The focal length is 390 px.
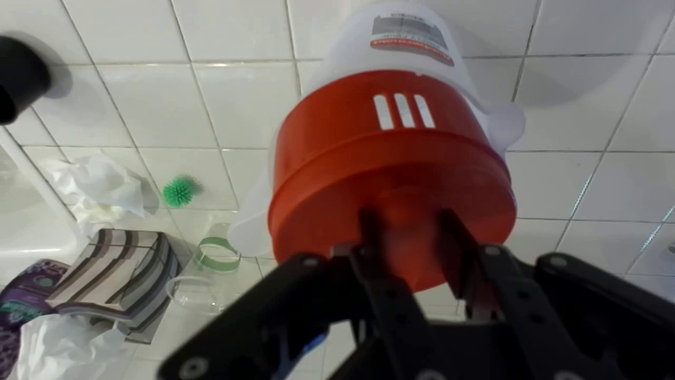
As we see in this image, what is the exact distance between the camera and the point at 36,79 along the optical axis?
42.2 cm

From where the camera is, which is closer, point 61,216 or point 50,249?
point 61,216

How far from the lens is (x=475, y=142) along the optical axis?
149 millimetres

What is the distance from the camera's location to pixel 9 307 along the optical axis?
63.1cm

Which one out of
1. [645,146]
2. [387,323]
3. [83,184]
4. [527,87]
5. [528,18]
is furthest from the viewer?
[83,184]

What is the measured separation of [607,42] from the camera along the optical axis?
1.162 ft

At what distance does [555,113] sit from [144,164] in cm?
50.3

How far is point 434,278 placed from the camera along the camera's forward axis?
175 millimetres

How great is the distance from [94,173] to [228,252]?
0.666 ft

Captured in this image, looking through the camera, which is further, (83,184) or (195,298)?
(195,298)

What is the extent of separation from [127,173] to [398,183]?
0.493m

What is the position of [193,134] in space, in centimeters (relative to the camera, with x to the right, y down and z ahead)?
(-17.8, -6.9, 47.4)

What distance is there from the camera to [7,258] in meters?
0.711

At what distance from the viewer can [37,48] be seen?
0.418m

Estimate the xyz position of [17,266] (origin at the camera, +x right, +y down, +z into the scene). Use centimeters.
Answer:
(-60.2, 14.2, 72.5)

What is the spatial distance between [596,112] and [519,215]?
0.159 metres

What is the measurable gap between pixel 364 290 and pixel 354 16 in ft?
1.008

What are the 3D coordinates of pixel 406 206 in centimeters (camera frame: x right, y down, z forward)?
(2.5, 0.6, 14.5)

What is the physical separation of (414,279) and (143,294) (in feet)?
1.703

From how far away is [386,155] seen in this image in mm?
140

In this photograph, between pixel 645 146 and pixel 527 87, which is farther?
pixel 645 146

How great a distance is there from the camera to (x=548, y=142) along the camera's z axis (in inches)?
16.96

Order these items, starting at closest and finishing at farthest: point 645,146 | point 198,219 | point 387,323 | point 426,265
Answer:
point 387,323, point 426,265, point 645,146, point 198,219
